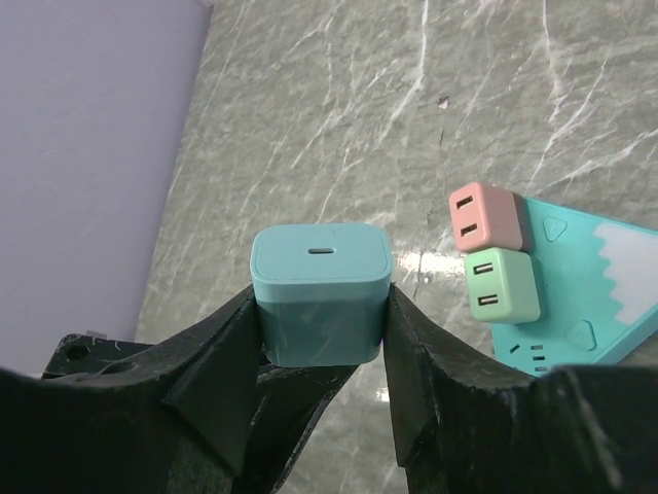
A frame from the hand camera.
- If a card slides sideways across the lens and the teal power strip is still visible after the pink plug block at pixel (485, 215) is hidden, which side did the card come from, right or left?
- Left
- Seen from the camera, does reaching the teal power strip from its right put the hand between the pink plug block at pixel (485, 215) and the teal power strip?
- No
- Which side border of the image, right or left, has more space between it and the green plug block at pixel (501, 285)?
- Left
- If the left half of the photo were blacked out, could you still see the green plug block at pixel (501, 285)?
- Yes
